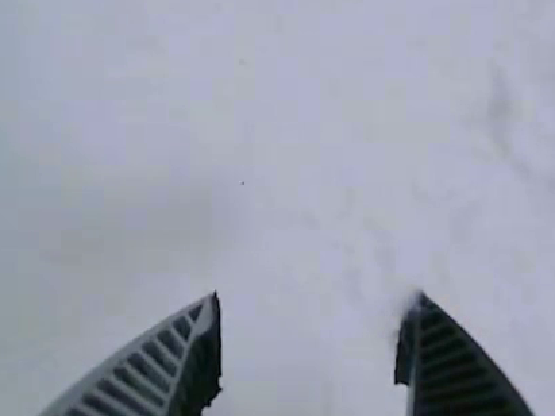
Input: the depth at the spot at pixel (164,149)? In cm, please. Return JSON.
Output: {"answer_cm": 21.0}
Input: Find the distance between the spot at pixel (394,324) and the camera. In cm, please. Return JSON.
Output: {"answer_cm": 20.7}
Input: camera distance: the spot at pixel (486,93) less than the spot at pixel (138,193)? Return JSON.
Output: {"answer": true}
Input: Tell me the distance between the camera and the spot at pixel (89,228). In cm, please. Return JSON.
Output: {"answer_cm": 22.4}
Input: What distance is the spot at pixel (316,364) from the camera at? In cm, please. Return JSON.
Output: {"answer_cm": 21.6}
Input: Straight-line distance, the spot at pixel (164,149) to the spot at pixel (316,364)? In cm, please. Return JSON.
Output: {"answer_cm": 9.3}
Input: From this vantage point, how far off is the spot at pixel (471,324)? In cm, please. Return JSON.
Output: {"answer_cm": 20.0}
